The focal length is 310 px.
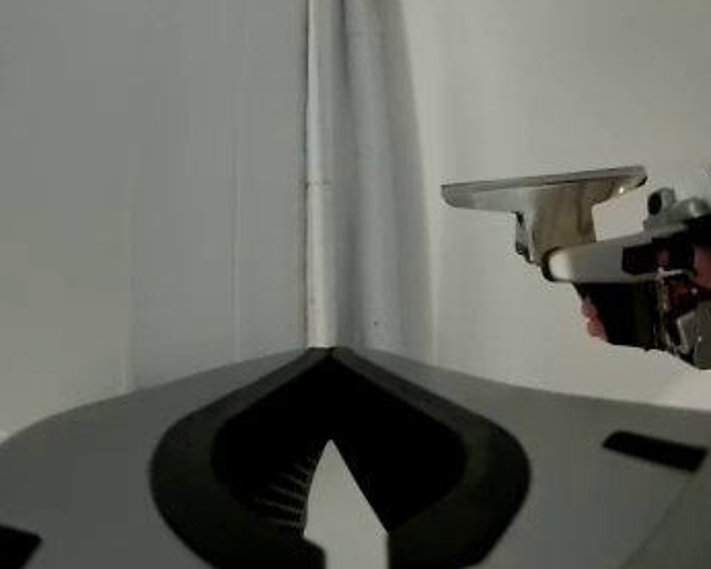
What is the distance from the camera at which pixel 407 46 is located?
3.516 feet

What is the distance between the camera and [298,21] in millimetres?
854

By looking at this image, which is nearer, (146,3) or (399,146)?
(146,3)

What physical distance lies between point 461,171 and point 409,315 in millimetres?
566

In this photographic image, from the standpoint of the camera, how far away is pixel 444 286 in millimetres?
1185

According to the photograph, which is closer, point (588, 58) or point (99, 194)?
point (99, 194)

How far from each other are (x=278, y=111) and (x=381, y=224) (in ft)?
1.69

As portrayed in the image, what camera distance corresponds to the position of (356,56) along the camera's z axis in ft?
3.21

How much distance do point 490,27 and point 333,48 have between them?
1.997 ft

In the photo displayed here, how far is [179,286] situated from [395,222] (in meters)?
0.77

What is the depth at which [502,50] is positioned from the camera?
0.86m

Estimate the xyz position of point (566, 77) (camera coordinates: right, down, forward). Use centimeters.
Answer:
(71.3, -62.6, 76.5)

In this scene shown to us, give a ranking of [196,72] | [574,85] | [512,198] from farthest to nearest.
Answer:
[574,85] > [196,72] > [512,198]

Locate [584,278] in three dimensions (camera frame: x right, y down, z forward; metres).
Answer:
(0.162, 0.003, 0.200)

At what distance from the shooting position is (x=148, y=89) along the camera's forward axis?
584 millimetres

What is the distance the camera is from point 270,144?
85.3 cm

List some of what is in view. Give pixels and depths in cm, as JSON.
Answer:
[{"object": "utensil", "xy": [545, 190], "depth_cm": 21.5}]

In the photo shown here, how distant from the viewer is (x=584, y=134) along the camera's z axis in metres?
0.78
